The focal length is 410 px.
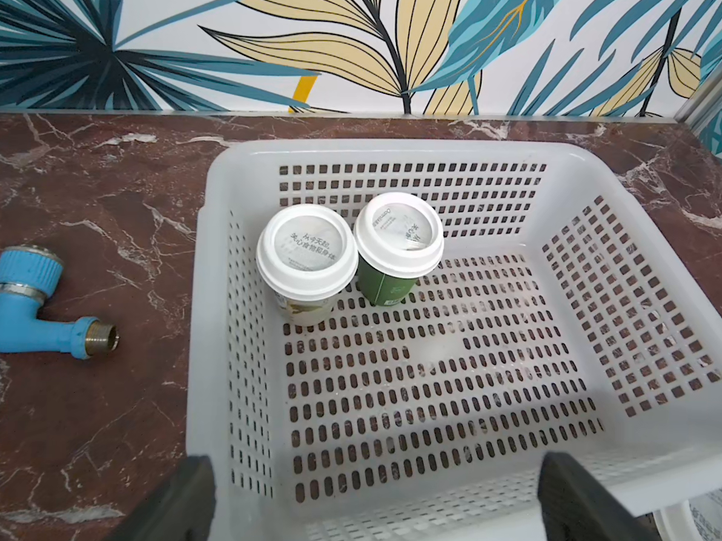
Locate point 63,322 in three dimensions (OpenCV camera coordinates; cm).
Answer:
(-21.0, 3.3, 30.0)

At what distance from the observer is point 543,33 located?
0.516 metres

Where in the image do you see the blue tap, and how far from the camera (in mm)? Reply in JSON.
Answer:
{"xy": [16, 318], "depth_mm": 293}

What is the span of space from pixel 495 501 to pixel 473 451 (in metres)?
0.072

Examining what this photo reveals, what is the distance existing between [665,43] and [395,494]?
27.11 inches

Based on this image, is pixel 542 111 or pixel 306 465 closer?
pixel 306 465

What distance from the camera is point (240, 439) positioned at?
0.225 meters

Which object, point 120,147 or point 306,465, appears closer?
point 306,465

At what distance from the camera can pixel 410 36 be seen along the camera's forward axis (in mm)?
481

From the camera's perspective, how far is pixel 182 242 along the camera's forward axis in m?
0.374

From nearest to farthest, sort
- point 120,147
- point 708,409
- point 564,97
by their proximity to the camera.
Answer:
point 708,409, point 120,147, point 564,97

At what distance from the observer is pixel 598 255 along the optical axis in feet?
1.186

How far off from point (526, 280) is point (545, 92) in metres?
0.341

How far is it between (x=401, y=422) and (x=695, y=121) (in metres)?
0.752

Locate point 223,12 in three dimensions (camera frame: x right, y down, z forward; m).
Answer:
(-0.144, -0.255, 0.416)

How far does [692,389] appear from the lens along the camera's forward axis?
0.294 meters

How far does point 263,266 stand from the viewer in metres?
0.284

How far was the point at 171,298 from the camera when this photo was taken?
345 millimetres
